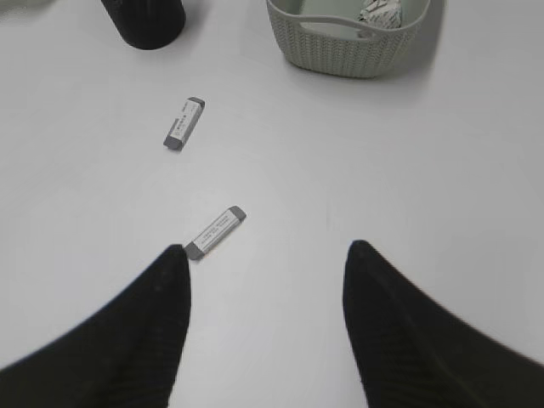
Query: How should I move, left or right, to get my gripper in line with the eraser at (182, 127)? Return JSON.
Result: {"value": "left"}
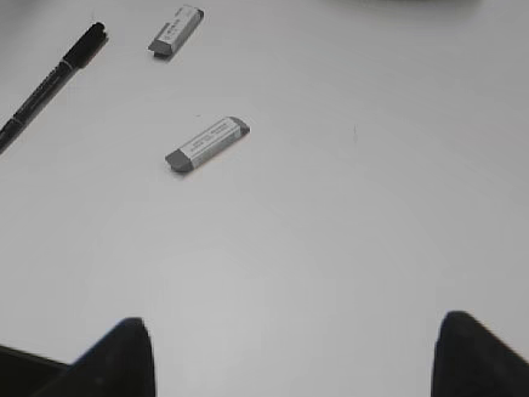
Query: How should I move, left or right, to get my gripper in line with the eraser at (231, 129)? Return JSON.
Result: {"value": "left"}
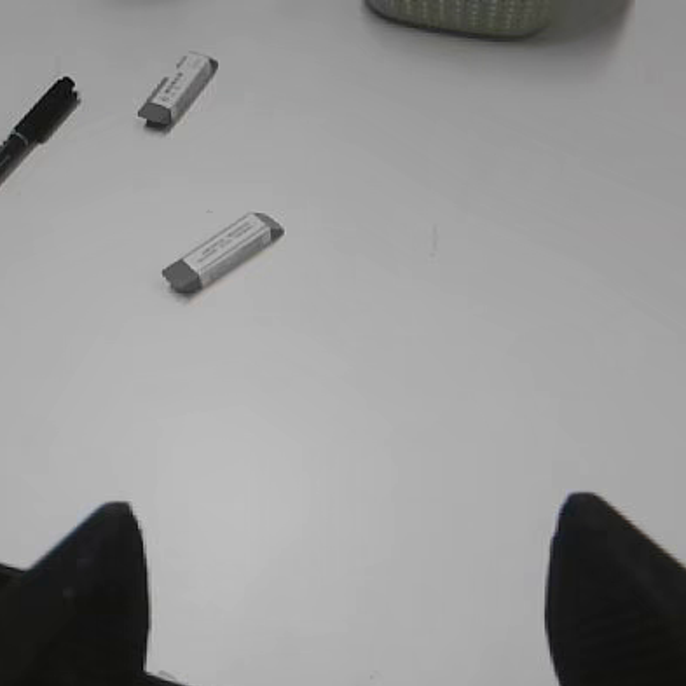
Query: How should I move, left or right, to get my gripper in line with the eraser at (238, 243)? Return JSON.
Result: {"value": "left"}
